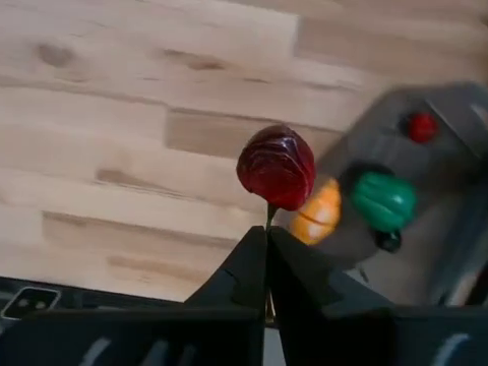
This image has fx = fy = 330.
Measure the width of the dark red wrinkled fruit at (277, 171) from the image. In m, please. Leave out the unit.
0.026
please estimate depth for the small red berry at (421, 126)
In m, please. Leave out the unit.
0.283
